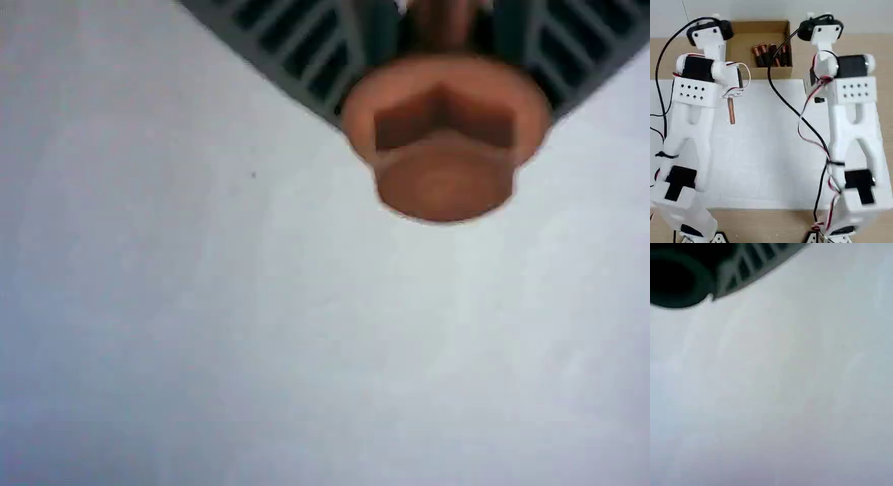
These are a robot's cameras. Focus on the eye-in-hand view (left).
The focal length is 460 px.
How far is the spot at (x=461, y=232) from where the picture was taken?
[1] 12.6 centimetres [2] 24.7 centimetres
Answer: 2
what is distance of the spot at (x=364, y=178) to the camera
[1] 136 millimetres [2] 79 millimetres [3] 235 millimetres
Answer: 3
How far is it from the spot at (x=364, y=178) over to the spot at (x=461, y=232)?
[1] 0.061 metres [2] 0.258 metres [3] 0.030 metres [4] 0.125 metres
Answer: 1
